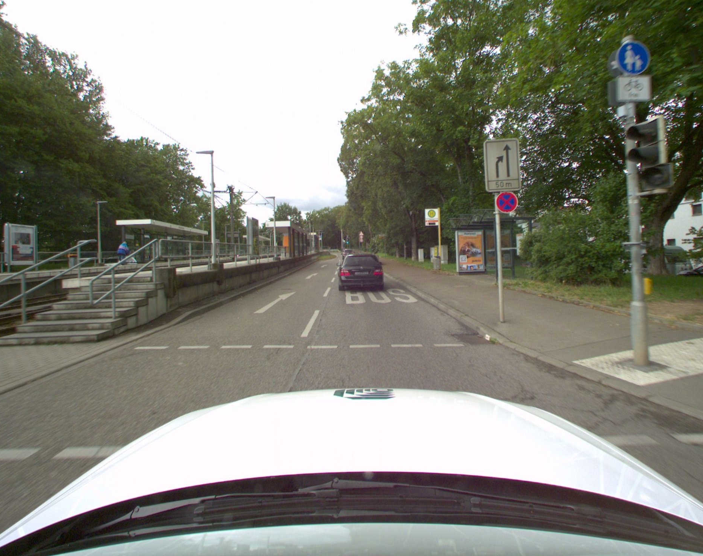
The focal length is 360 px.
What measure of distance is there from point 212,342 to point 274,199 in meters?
17.8

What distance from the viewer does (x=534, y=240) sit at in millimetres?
12154

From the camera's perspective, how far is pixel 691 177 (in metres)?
16.3

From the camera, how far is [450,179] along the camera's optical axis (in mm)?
22019

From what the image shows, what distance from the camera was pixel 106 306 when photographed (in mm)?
7640

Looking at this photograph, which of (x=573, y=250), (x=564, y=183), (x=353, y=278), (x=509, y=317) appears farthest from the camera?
(x=564, y=183)

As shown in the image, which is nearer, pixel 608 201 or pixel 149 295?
pixel 149 295

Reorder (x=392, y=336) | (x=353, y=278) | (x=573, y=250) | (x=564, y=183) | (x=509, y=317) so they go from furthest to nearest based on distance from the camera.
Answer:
1. (x=564, y=183)
2. (x=353, y=278)
3. (x=573, y=250)
4. (x=509, y=317)
5. (x=392, y=336)

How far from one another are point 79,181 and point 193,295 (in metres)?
29.8

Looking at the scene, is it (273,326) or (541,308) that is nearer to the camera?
(273,326)

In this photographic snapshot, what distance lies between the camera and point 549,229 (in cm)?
1079

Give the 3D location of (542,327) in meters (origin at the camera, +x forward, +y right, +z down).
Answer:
(6.58, 3.46, 0.88)

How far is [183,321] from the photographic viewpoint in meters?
8.52

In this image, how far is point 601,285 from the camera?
32.9 ft

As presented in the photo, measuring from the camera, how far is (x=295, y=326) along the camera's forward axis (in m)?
7.68

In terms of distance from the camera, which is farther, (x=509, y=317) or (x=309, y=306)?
(x=309, y=306)

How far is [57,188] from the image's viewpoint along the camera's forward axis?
30.1 metres

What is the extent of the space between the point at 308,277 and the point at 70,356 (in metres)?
16.5

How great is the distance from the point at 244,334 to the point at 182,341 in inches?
41.4

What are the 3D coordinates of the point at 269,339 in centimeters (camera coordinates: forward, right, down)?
(666, -147, 107)

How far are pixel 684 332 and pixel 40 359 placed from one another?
987 centimetres

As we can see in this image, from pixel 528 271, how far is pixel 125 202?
39300 mm

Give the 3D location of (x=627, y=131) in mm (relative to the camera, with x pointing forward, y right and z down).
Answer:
(4245, 3369, -1767)
